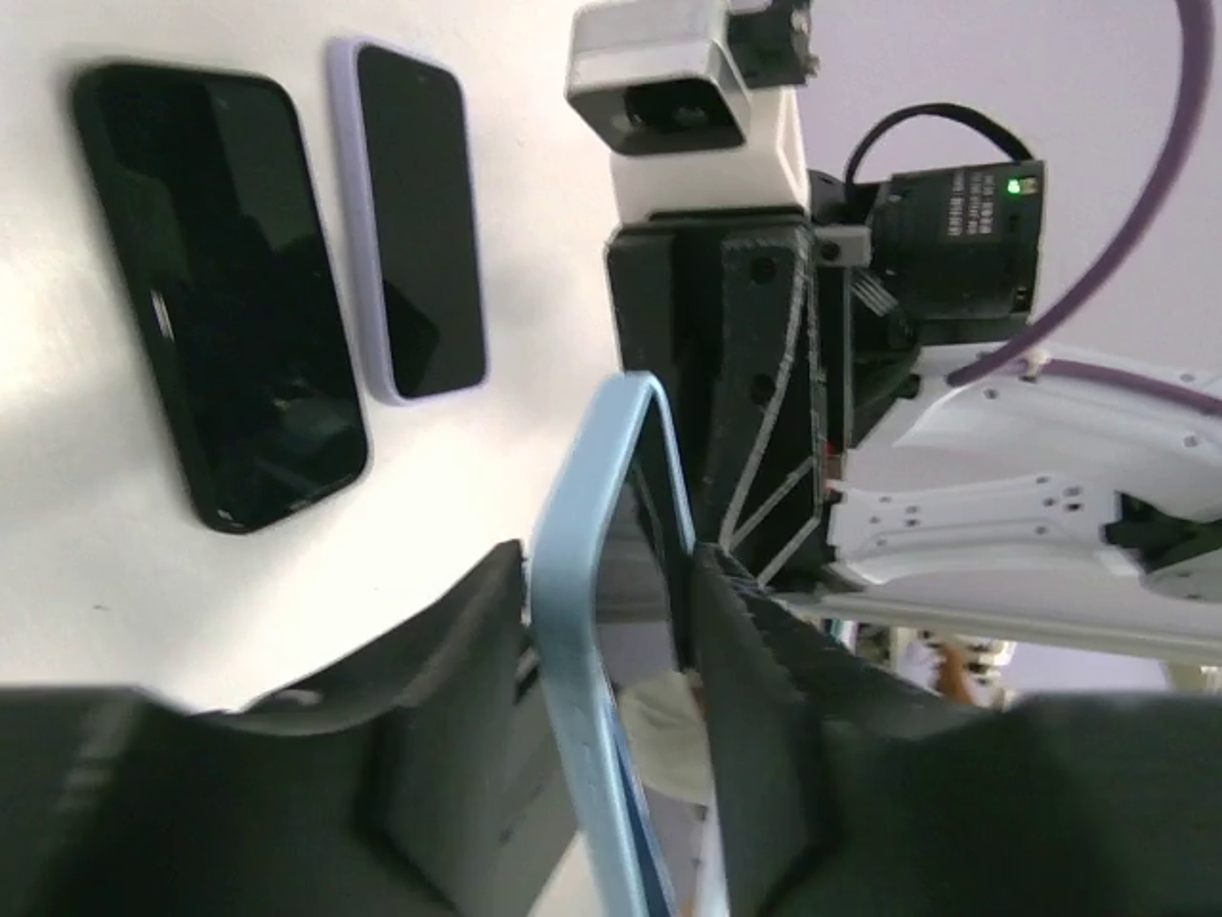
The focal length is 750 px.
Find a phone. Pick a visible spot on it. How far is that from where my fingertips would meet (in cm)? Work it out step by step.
Where the fingertips would meet: at (607, 556), depth ≈ 14.9 cm
Phone: at (193, 151), depth ≈ 23.5 cm
Forward = object depth - fingertip depth = 23.5 - 14.9 = 8.6 cm
Right of the fingertips ≈ -13.2 cm
Down from the fingertips ≈ -11.8 cm
Total distance = √(forward² + right² + down²) = √(8.6² + (-13.2)² + (-11.8)²) = 19.7 cm
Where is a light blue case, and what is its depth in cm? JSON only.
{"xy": [608, 801], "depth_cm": 15.3}
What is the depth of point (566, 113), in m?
0.456
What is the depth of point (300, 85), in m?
0.282
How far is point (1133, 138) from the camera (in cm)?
67.3
